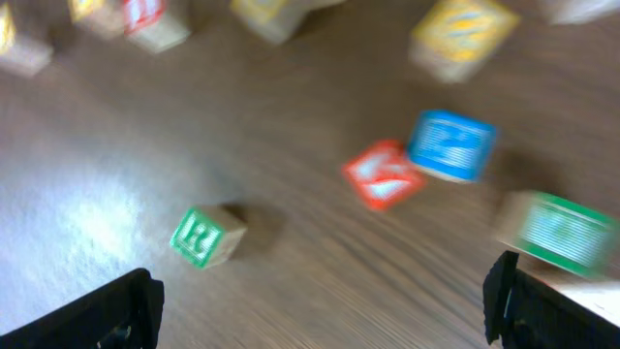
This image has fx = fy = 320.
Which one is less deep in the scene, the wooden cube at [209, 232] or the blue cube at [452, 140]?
Comparing the wooden cube at [209, 232] and the blue cube at [452, 140], the smaller distance from the camera belongs to the blue cube.
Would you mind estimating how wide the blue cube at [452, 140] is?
The real width of the blue cube at [452, 140] is roughly 0.034m.
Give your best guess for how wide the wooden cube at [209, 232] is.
The width across the wooden cube at [209, 232] works out to 0.040m.
